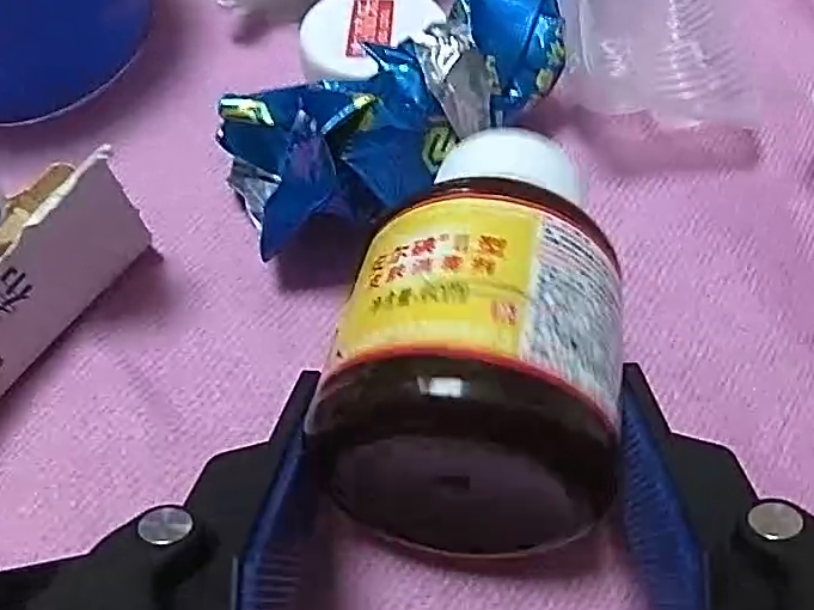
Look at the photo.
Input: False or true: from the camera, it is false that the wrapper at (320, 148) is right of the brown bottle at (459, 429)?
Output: true
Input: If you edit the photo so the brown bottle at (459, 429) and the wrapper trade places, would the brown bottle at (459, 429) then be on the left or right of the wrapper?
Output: left
